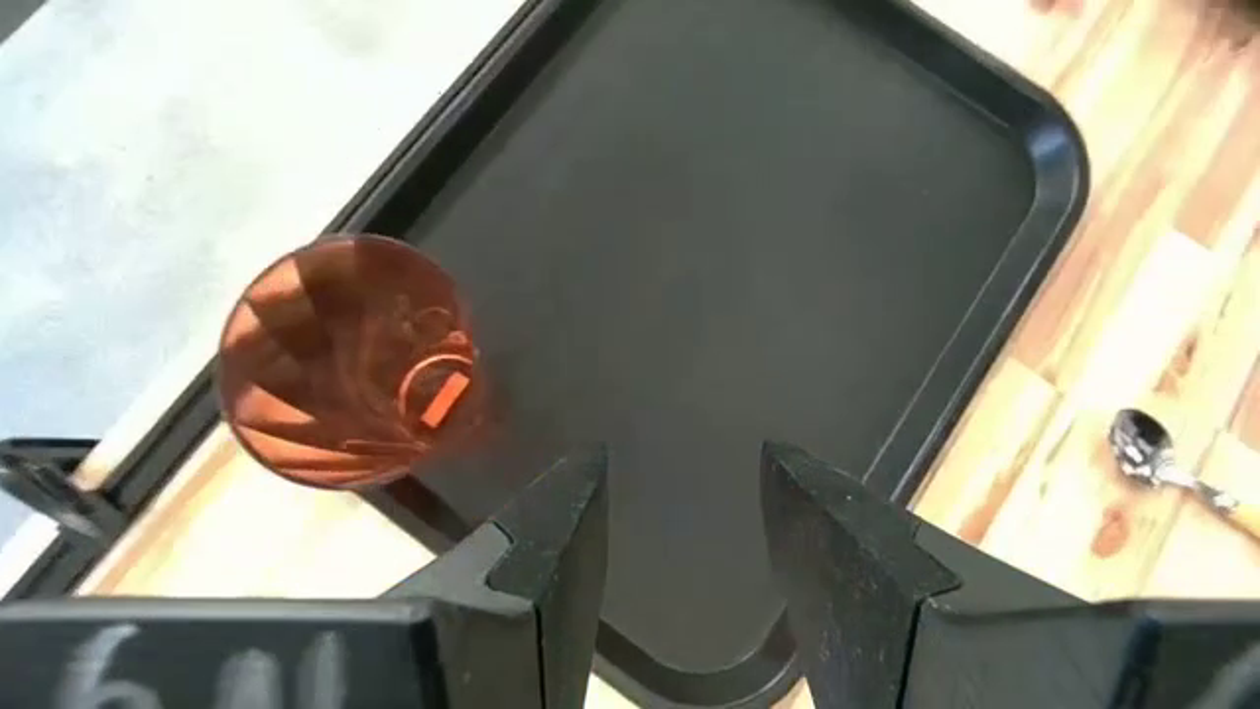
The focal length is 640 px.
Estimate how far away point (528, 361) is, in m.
0.385
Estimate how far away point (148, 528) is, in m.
0.357
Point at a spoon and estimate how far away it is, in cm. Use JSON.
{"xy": [1138, 440], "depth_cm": 38.4}
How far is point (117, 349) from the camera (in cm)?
122.5
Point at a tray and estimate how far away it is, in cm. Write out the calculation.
Pixel: (737, 193)
Edges: (421, 128), (932, 455)
Size in the image = √((932 - 421)² + (455 - 128)²) = 607 px
Physical size ≈ 36.1 cm
Depth = focal length × physical size / size in the image = 640 × 36.1 / 607 = 38.1 cm
